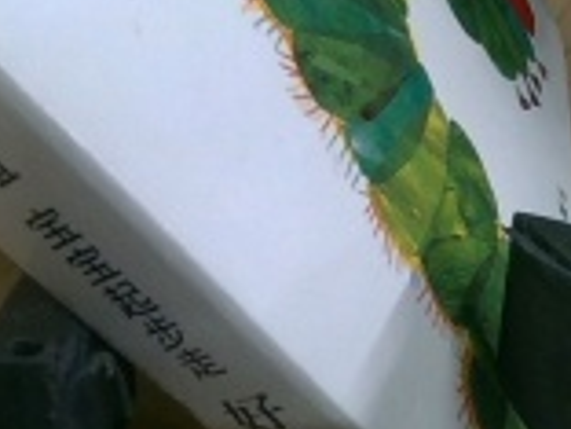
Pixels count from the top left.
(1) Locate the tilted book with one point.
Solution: <192, 71>
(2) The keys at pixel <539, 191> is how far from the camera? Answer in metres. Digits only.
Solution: Not in the image.
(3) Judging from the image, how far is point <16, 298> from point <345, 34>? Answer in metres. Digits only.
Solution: 0.049
